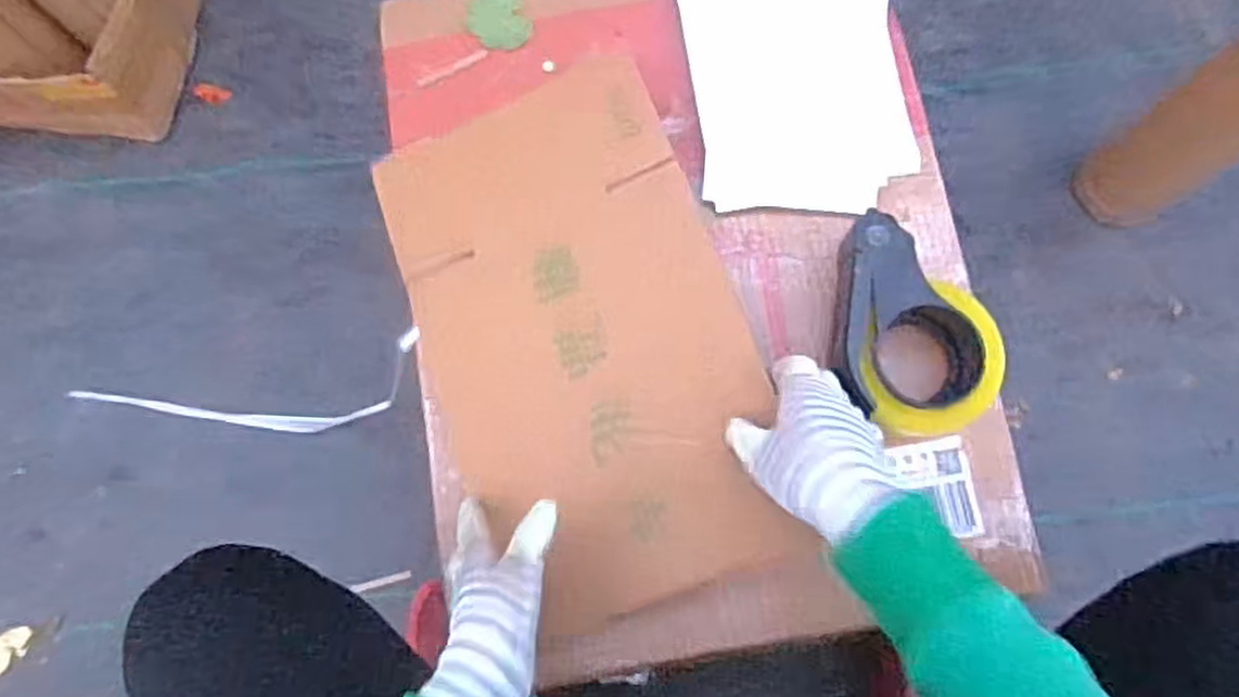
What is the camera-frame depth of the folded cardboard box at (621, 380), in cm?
61.2
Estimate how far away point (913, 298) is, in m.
0.579
